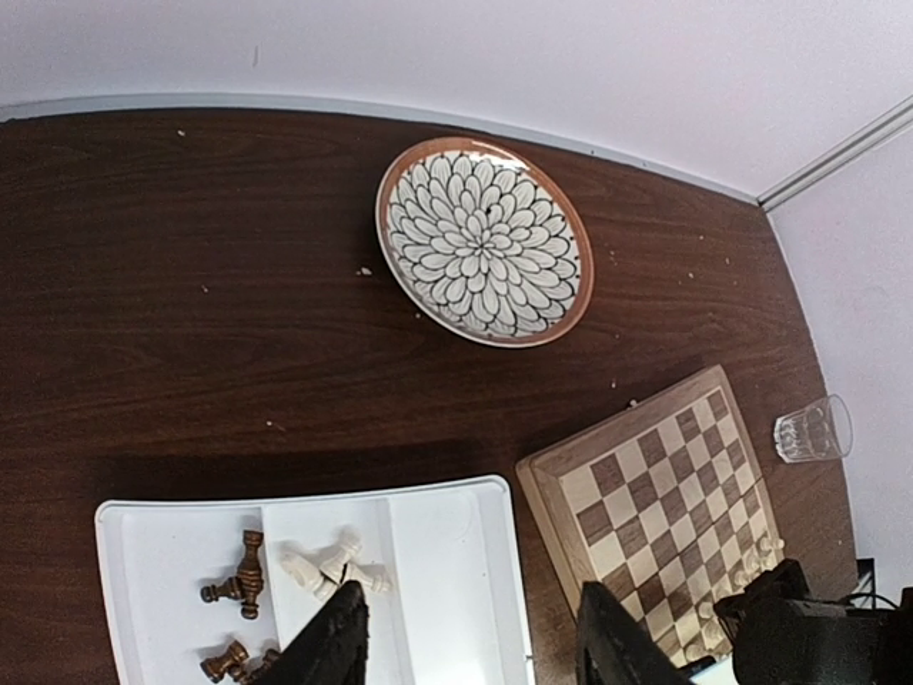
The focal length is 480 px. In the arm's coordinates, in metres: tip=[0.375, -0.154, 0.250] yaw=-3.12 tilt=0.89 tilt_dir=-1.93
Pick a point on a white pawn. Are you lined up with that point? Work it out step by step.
White pawn: at (350, 545)
Going straight down, the gripper lands at: (328, 555)
Error right in the picture ≈ 0.014 m
Error up in the picture ≈ 0.008 m
Picture right, in the arm's axes = (cos(yaw), sin(yaw)) = (cos(-3.12), sin(-3.12)) = (-1.000, -0.022)
Picture up, in the arm's axes = (-sin(yaw), cos(yaw)) = (0.022, -1.000)
Move = error right × picture right + error up × picture up = 0.014 × (-1.000, -0.022) + 0.008 × (0.022, -1.000) = (-0.014, -0.008) m
Target = tip + move = (0.375, -0.154) + (-0.014, -0.008) = (0.361, -0.162) m
Distance to move = √((-0.014)² + (-0.008)²) = 0.016 m
Lined up (within 0.02 m)? 0.016 < 0.02, so yes
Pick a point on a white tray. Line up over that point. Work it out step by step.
White tray: at (448, 627)
Going straight down, the gripper lands at: (328, 555)
Error right in the picture ≈ 0.088 m
Error up in the picture ≈ -0.052 m
Picture right, in the arm's axes = (cos(yaw), sin(yaw)) = (cos(-3.12), sin(-3.12)) = (-1.000, -0.022)
Picture up, in the arm's axes = (-sin(yaw), cos(yaw)) = (0.022, -1.000)
Move = error right × picture right + error up × picture up = 0.088 × (-1.000, -0.022) + (-0.052) × (0.022, -1.000) = (-0.089, 0.050) m
Target = tip + move = (0.375, -0.154) + (-0.089, 0.050) = (0.286, -0.104) m
Distance to move = √((-0.089)² + 0.050²) = 0.102 m
Lined up to begin with (within 0.02 m)? 0.102 ≥ 0.02, so no
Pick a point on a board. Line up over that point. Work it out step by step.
Board: at (651, 503)
Going straight down, the gripper lands at: (328, 555)
Error right in the picture ≈ 0.271 m
Error up in the picture ≈ 0.040 m
Picture right, in the arm's axes = (cos(yaw), sin(yaw)) = (cos(-3.12), sin(-3.12)) = (-1.000, -0.022)
Picture up, in the arm's axes = (-sin(yaw), cos(yaw)) = (0.022, -1.000)
Move = error right × picture right + error up × picture up = 0.271 × (-1.000, -0.022) + 0.040 × (0.022, -1.000) = (-0.270, -0.046) m
Target = tip + move = (0.375, -0.154) + (-0.270, -0.046) = (0.105, -0.200) m
Distance to move = √((-0.270)² + (-0.046)²) = 0.274 m
Lined up to begin with (within 0.02 m)? 0.274 ≥ 0.02, so no
